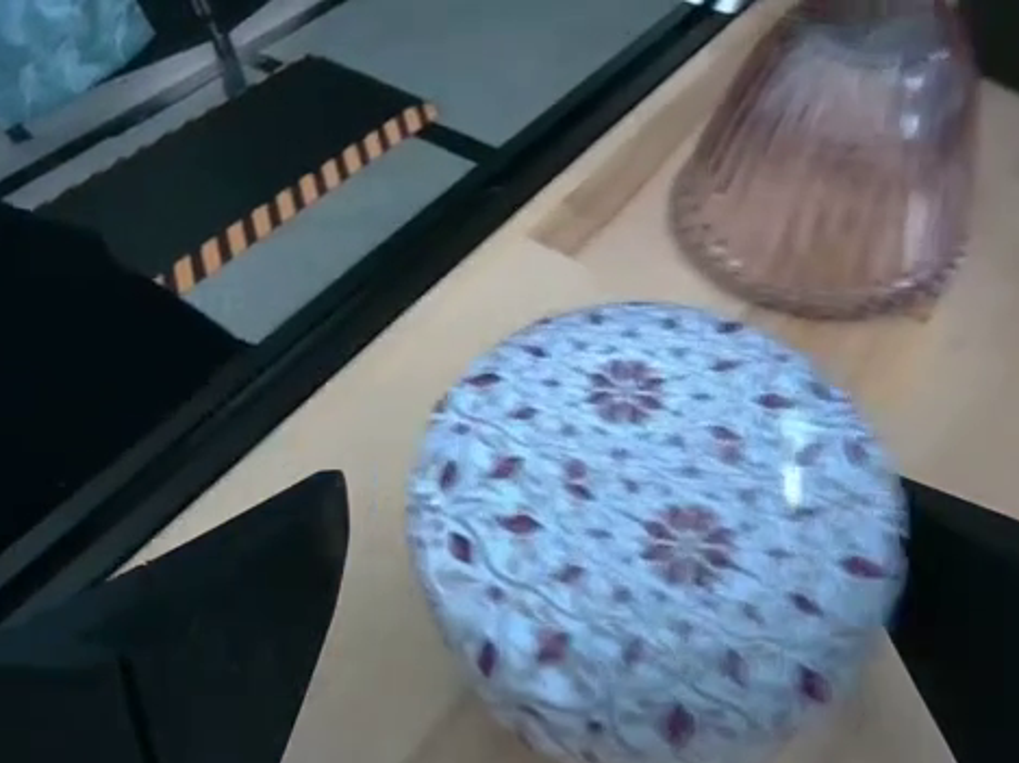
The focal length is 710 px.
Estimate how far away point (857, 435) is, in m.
0.09
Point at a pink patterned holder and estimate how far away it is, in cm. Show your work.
Position in the image: (655, 501)
Edge pixels: (526, 329), (786, 738)
Apparent size = √((786 − 526)² + (738 − 329)²) = 485 px
True size ≈ 6.0 cm
Depth = focal length × true size ÷ apparent size = 710 × 6.0 ÷ 485 = 8.8 cm
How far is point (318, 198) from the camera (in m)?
1.53
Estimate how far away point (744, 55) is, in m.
0.22
